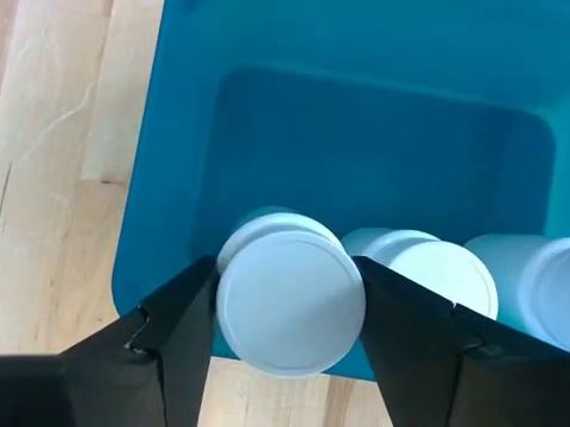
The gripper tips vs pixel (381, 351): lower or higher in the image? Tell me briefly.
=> In the image, the gripper tips appear higher than pixel (381, 351).
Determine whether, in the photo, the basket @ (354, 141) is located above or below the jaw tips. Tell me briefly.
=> In the photo, the basket @ (354, 141) is above the jaw tips.
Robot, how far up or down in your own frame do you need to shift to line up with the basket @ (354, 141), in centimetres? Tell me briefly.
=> Around 2.2 centimeters up, I think.
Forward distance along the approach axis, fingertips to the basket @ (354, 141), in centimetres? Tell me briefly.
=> 8.8 centimeters forward.
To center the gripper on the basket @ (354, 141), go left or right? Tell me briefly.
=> My answer: right.
